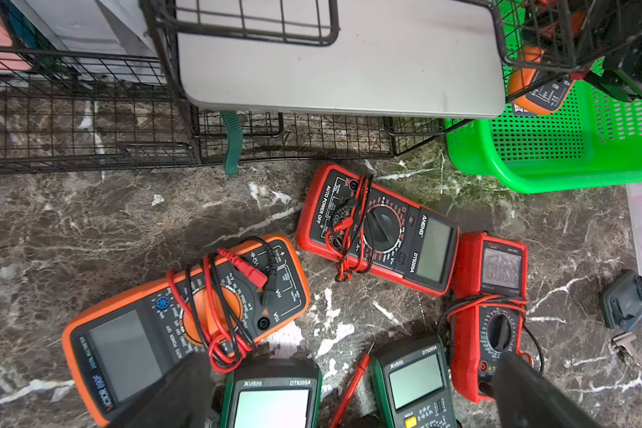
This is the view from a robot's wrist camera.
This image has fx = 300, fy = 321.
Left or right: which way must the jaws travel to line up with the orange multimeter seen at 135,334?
Left
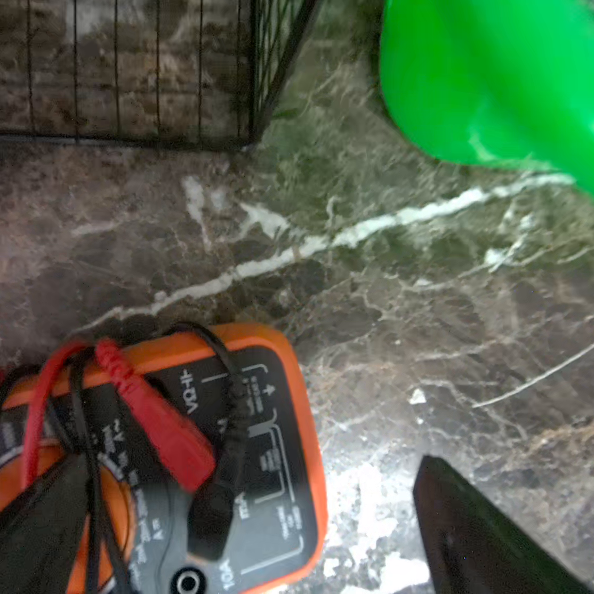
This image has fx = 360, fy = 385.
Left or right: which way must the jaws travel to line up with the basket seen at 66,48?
Left
